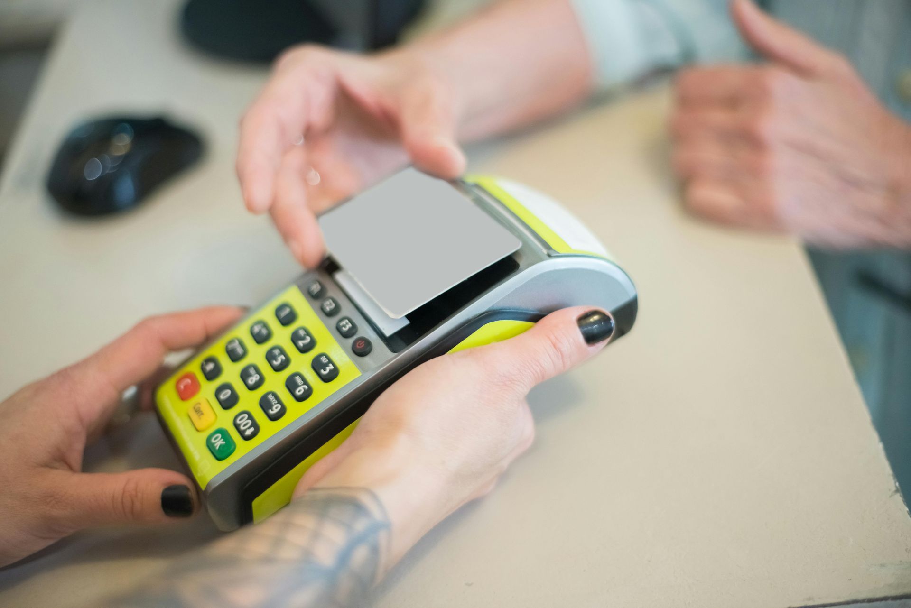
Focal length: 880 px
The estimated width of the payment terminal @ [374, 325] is 6.9 centimeters.
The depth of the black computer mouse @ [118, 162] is 48.3 centimeters.
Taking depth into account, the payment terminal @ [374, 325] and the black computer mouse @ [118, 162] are 22.2 centimeters apart.
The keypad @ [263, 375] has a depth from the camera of 35.2 centimeters.
